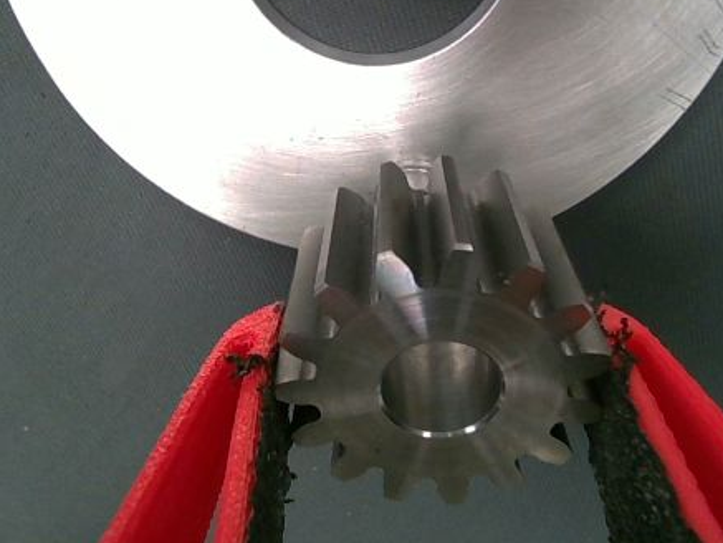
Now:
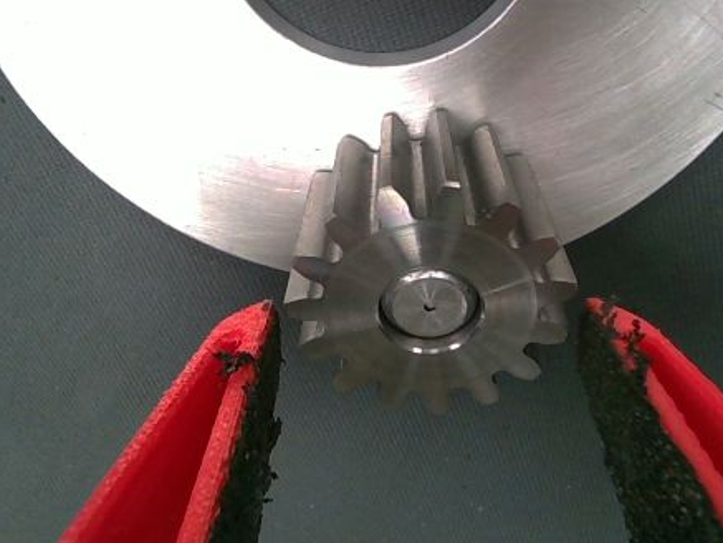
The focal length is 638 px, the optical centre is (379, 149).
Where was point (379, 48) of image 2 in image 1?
[375, 50]
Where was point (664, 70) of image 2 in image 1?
[622, 69]
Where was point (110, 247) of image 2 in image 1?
[135, 227]
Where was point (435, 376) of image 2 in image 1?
moved
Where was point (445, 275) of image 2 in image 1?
moved
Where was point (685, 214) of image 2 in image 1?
[648, 197]
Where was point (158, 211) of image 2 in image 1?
[179, 193]
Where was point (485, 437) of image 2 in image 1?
hidden
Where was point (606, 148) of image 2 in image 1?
[573, 137]
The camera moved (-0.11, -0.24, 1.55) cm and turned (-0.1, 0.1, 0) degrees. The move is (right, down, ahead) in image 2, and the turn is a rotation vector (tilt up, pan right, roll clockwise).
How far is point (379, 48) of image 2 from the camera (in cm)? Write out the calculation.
Match in image 1: (375, 50)
Lens distortion: small
Corrected for the turn = (375, 50) rotated by (0.1, -0.1, 0) degrees = (374, 49)
Disparity in x = 374 - 379 = -5 px, too small to triangulate
Estimated depth ~ 10.6 cm
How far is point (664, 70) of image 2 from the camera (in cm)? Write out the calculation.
Match in image 1: (622, 69)
Lens distortion: small
Corrected for the turn = (622, 69) rotated by (0.1, -0.1, 0) degrees = (621, 68)
Disparity in x = 621 - 664 = -43 px
Pixels from centre = 621 - 379 = 242 px
Depth = (focal length * move right - pixels from centre * move ahead) / disparity = (638 * (-0.11) - 242 * 1.55) / (-43) = (-70.18 - 375.1) / (-43) = -445.28 / (-43) = 10.4 cm
